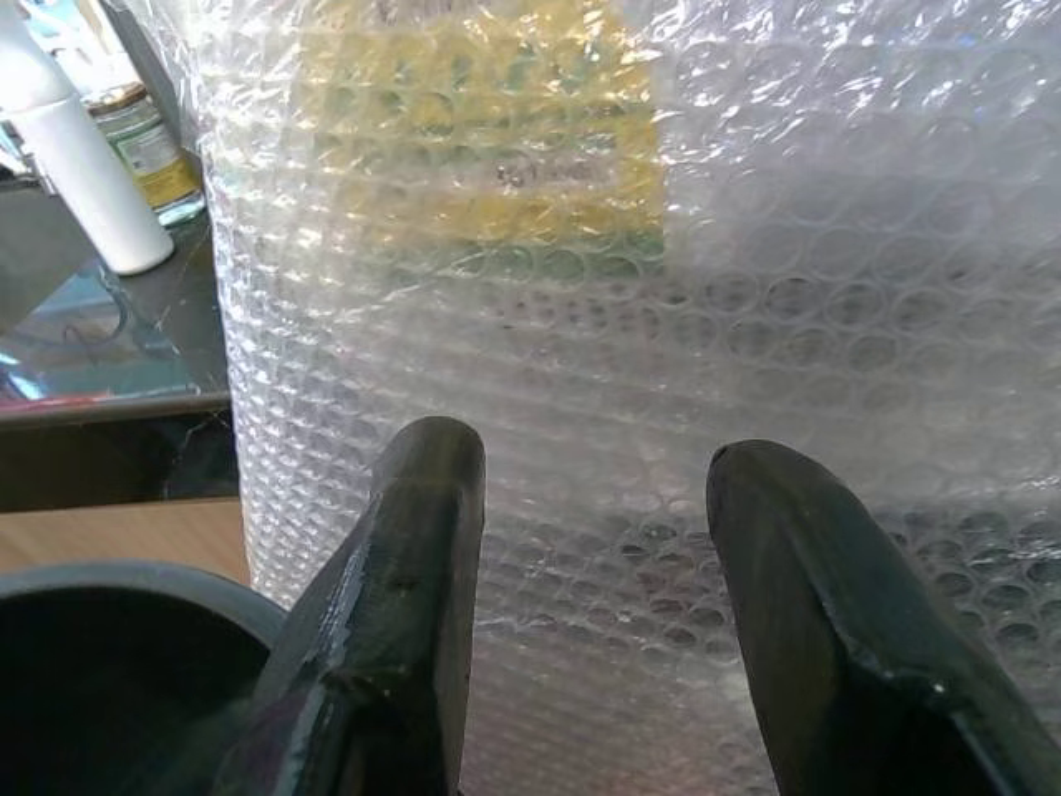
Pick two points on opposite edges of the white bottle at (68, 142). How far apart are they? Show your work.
Real size ~ 5.8 cm
Endpoints: (35, 165), (96, 124)
Size in the image = sqrt((96 - 35)**2 + (165 - 124)**2) = 73 px
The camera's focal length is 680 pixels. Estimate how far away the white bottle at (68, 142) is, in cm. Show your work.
Distance from the camera = focal length * real size / size in the image = 680 * 5.8 / 73 = 54.0 cm
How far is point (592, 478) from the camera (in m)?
0.15
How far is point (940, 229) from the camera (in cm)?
10.1
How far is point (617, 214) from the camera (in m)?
0.12
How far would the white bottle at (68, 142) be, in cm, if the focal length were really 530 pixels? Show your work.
Distance from the camera = focal length * real size / size in the image = 530 * 5.8 / 73 = 42.1 cm
